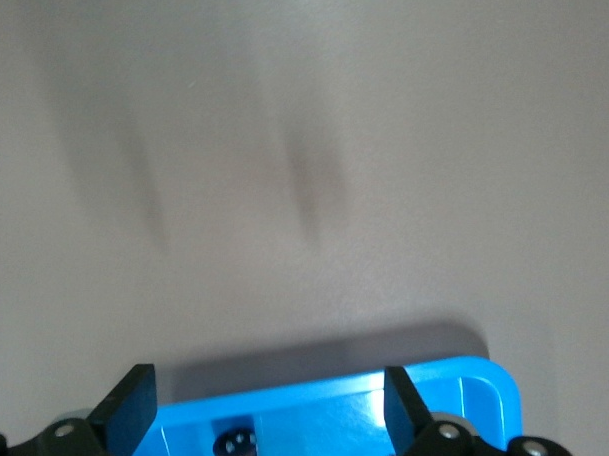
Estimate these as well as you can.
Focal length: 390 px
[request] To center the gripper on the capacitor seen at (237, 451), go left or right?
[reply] Left for the capacitor seen at (237, 451).
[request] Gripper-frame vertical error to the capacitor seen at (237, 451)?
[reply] Go 0.085 meters down.
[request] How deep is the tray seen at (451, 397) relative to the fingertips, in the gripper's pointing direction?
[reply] 0.102 meters from the fingertips.
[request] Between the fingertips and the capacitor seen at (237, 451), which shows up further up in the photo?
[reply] In the photo, the fingertips appear further up.
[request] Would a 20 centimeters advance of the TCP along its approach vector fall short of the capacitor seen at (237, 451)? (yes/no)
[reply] no
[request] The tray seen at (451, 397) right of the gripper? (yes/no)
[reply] yes
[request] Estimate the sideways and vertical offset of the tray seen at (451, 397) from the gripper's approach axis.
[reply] Shift 0.121 meters right and 0.058 meters down.
